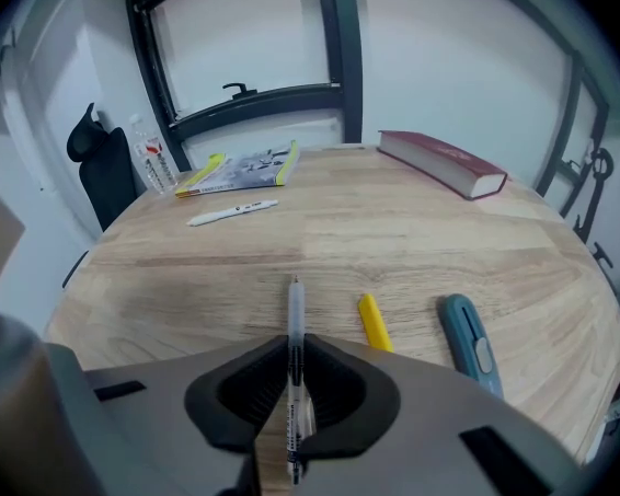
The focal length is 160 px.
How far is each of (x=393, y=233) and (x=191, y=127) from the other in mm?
1023

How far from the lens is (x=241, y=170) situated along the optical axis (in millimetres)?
324

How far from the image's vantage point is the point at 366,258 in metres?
0.155

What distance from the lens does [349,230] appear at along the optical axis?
0.185m

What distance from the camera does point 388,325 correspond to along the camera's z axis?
0.361 feet

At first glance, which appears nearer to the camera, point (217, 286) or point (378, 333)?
point (378, 333)

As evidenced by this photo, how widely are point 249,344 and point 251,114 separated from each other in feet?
2.924

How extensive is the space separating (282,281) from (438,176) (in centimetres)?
34.4

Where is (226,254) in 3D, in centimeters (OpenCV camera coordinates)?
(-9.4, 0.7, 17.2)

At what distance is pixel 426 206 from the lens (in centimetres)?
21.2

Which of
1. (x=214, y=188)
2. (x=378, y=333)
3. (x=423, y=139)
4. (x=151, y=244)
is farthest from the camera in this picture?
(x=423, y=139)

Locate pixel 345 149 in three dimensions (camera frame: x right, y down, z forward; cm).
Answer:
(10.2, -27.5, 42.1)

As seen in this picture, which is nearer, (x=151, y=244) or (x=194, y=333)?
(x=194, y=333)

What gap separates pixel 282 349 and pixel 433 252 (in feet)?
0.559

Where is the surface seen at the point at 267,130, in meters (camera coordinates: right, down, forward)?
(-0.201, -0.587, 0.709)

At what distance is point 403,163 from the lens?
0.333 meters

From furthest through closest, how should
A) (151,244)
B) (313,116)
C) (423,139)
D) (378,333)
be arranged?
(313,116) > (423,139) > (151,244) > (378,333)

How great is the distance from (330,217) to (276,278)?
0.342ft

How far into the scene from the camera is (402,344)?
0.325 feet

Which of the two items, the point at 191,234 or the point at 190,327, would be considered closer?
the point at 190,327

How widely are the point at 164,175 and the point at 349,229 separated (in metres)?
0.499

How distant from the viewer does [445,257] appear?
0.147 metres

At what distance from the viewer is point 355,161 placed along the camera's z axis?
34.7 centimetres
